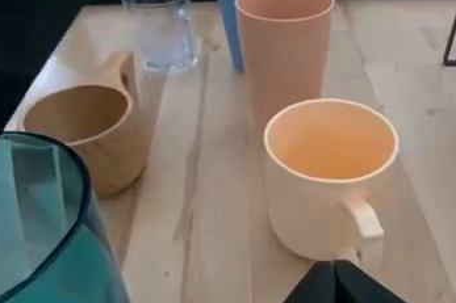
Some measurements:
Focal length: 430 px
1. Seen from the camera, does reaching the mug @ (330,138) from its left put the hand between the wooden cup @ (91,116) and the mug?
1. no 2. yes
2
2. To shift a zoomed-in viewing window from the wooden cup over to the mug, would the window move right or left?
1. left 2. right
2
